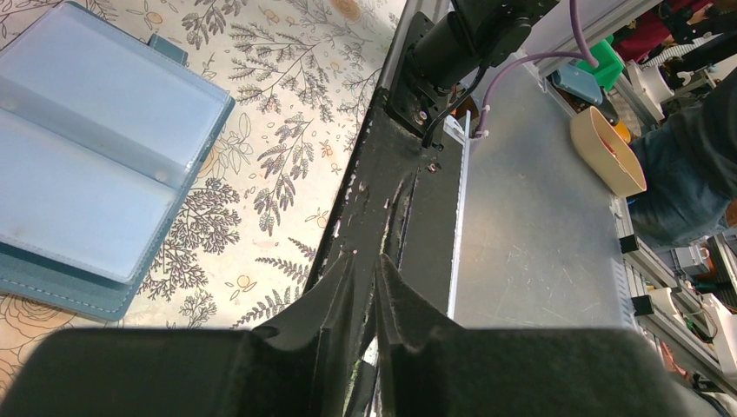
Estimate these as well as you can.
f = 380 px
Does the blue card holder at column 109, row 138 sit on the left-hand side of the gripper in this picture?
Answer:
yep
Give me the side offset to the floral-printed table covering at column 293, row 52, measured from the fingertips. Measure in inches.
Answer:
left 2.5in
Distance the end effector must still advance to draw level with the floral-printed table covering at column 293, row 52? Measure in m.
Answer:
0.228m
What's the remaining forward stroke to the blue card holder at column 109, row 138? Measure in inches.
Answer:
2.8in
